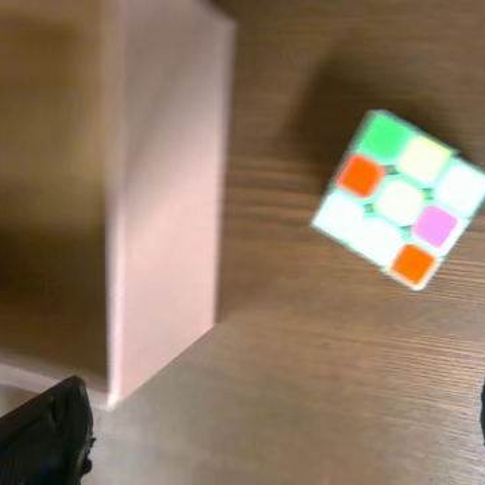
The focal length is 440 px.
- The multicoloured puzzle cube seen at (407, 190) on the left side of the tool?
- No.
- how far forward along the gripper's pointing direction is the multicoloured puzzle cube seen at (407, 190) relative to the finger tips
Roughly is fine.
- 10 cm.
